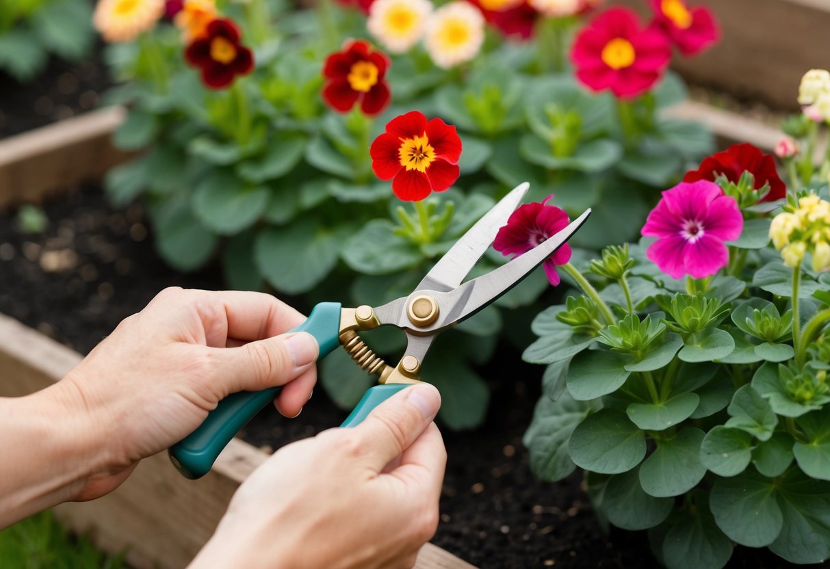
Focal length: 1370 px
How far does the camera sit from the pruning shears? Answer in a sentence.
The pruning shears has a depth from the camera of 559 mm.
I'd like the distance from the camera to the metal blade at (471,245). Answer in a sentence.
The camera is separated from the metal blade at (471,245) by 571 mm.
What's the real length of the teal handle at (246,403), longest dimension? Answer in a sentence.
Measured along its longest side, the teal handle at (246,403) is about 89 mm.
